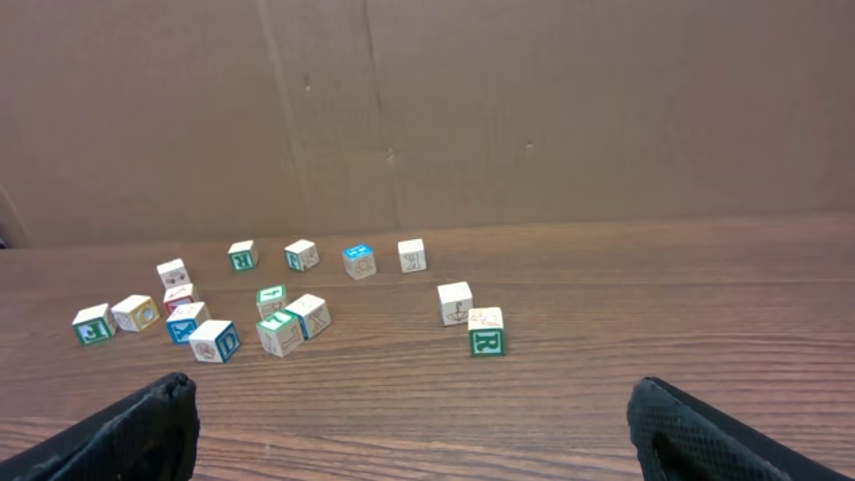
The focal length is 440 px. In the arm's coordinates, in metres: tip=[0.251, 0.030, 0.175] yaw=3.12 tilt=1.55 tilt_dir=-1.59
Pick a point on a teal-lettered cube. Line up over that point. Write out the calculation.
Teal-lettered cube: at (485, 318)
Going straight down, the gripper lands: below the image
Error right in the image ~ 0.035 m
Error up in the image ~ 0.241 m
Image right, in the arm's axes = (cos(yaw), sin(yaw)) = (cos(3.12), sin(3.12)) = (-1.000, 0.022)
Image up, in the arm's axes = (-sin(yaw), cos(yaw)) = (-0.022, -1.000)
Move = error right * image right + error up * image up = 0.035 * (-1.000, 0.022) + 0.241 * (-0.022, -1.000) = (-0.040, -0.240) m
New position = tip + move = (0.251, 0.030) + (-0.040, -0.240) = (0.211, -0.210) m
Distance to move = sqrt((-0.040)**2 + (-0.240)**2) = 0.243 m
Lined up already (within 0.02 m)? 0.243 >= 0.02, so no
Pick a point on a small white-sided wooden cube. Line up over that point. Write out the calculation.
Small white-sided wooden cube: at (456, 294)
Going straight down, the gripper lands: below the image
Error right in the image ~ 0.012 m
Error up in the image ~ 0.284 m
Image right, in the arm's axes = (cos(yaw), sin(yaw)) = (cos(3.12), sin(3.12)) = (-1.000, 0.022)
Image up, in the arm's axes = (-sin(yaw), cos(yaw)) = (-0.022, -1.000)
Move = error right * image right + error up * image up = 0.012 * (-1.000, 0.022) + 0.284 * (-0.022, -1.000) = (-0.018, -0.284) m
New position = tip + move = (0.251, 0.030) + (-0.018, -0.284) = (0.233, -0.254) m
Distance to move = sqrt((-0.018)**2 + (-0.284)**2) = 0.285 m
Lined up already (within 0.02 m)? 0.285 >= 0.02, so no
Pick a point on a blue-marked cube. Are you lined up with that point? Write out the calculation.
Blue-marked cube: at (191, 314)
Going straight down, the gripper lands: below the image
Error right in the image ~ -0.267 m
Error up in the image ~ 0.303 m
Image right, in the arm's axes = (cos(yaw), sin(yaw)) = (cos(3.12), sin(3.12)) = (-1.000, 0.022)
Image up, in the arm's axes = (-sin(yaw), cos(yaw)) = (-0.022, -1.000)
Move = error right * image right + error up * image up = -0.267 * (-1.000, 0.022) + 0.303 * (-0.022, -1.000) = (0.260, -0.309) m
New position = tip + move = (0.251, 0.030) + (0.260, -0.309) = (0.511, -0.279) m
Distance to move = sqrt(0.260**2 + (-0.309)**2) = 0.404 m
Lined up (within 0.02 m)? 0.404 >= 0.02, so no
